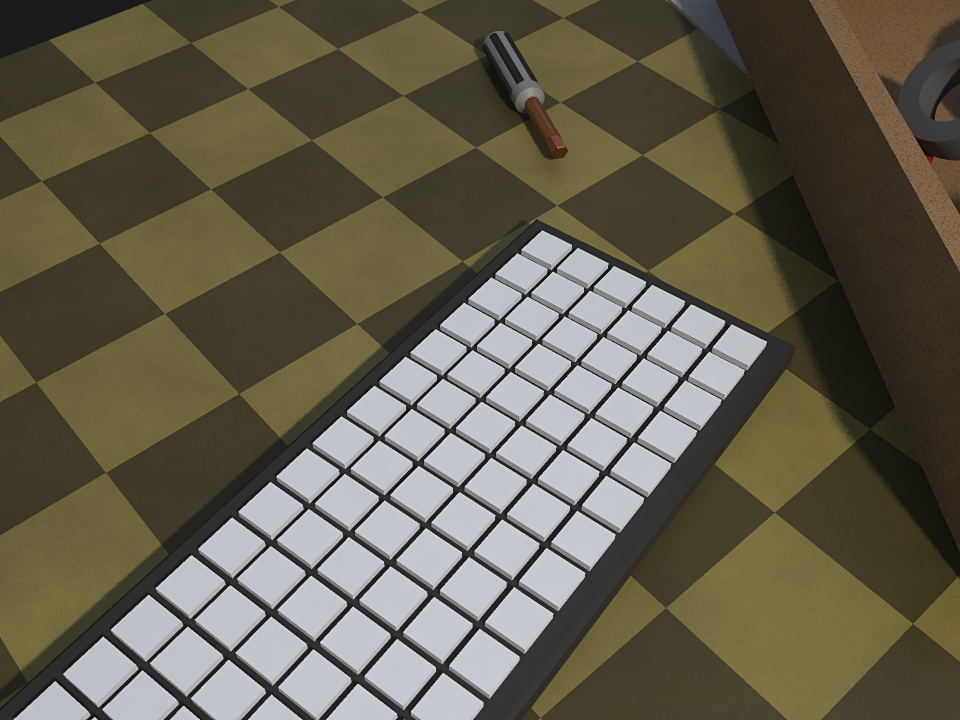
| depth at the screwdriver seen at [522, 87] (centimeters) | 54.5 |
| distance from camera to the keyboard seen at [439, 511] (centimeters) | 37.5 |
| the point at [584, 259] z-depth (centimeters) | 45.8 |
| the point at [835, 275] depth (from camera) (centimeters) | 47.6 |
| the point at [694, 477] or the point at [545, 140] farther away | point at [545, 140] |
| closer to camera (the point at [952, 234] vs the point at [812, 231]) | point at [952, 234] |
